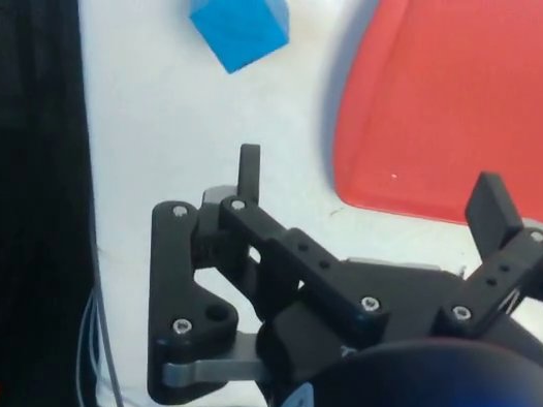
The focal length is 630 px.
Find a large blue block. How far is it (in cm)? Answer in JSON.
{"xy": [240, 31], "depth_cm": 41.9}
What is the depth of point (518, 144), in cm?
53.7
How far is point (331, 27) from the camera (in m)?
0.468
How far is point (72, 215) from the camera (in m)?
1.340
